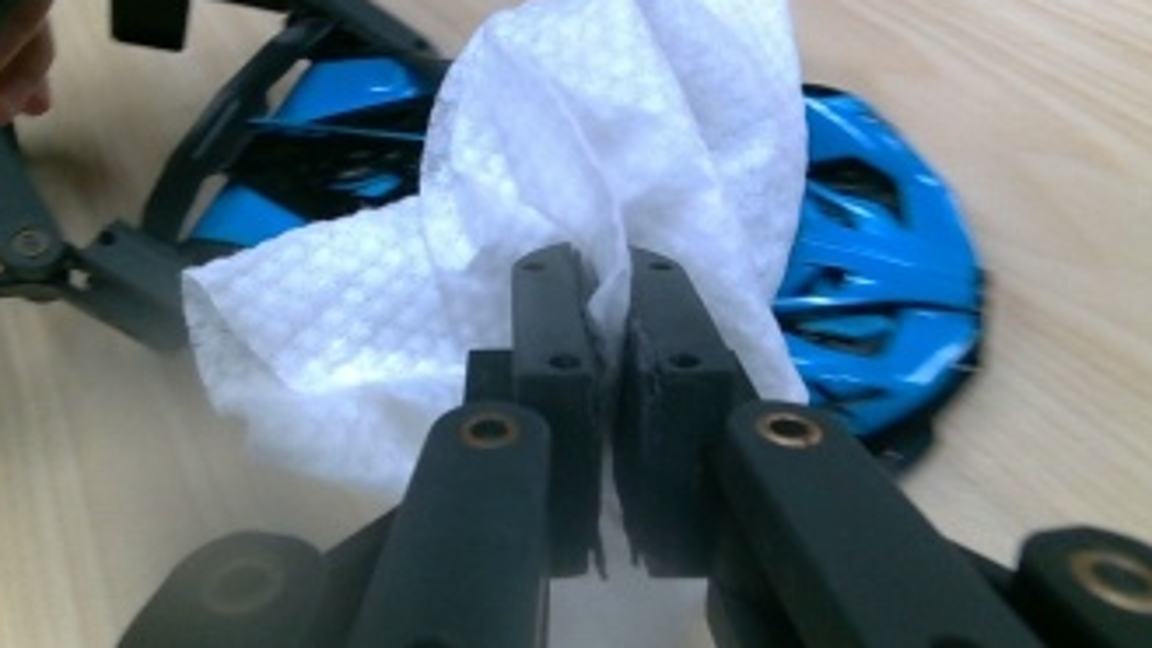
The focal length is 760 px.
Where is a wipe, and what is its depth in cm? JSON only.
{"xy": [614, 131], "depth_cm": 10.3}
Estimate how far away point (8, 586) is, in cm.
14.2
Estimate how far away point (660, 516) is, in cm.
7.2
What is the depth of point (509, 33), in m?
0.124
